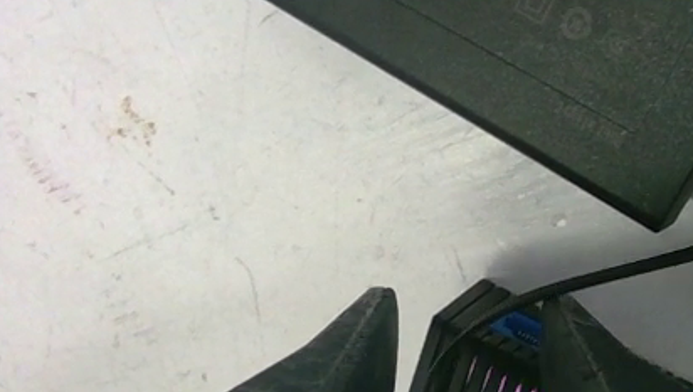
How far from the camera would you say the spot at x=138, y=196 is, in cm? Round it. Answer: 24
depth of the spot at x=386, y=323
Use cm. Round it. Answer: 13
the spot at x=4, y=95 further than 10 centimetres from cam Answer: Yes
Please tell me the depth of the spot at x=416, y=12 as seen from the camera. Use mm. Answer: 134
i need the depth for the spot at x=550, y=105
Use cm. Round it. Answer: 12
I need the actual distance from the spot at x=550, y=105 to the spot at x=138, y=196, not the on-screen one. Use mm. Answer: 152
